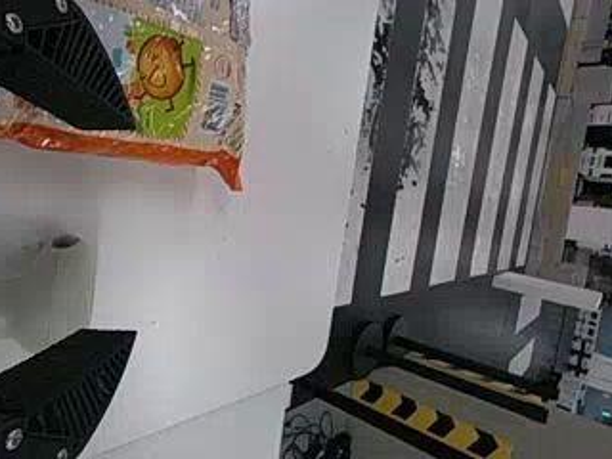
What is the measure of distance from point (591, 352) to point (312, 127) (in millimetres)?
14512

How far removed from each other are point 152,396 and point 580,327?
570.39 inches

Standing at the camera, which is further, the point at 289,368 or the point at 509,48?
the point at 509,48

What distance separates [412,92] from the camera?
2.310 meters

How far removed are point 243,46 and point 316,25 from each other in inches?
7.24

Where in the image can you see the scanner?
(64, 287)

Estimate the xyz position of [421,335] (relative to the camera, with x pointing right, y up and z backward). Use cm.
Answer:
(82.8, -76.6, -305.2)

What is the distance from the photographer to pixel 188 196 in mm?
356

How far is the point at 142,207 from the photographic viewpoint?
0.322 metres

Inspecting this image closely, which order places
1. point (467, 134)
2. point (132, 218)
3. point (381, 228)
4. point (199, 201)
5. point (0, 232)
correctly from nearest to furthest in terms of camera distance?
point (0, 232) < point (132, 218) < point (199, 201) < point (381, 228) < point (467, 134)

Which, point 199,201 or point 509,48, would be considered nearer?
point 199,201

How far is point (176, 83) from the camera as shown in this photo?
0.850 ft

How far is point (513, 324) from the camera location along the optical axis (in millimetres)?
5739

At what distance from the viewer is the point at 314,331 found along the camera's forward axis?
0.546 metres

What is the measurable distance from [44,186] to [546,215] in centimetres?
678.1

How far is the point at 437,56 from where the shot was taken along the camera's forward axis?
8.146ft

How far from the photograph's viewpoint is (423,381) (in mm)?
2436

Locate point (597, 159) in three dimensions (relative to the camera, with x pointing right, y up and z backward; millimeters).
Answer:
(5107, 1230, -7572)
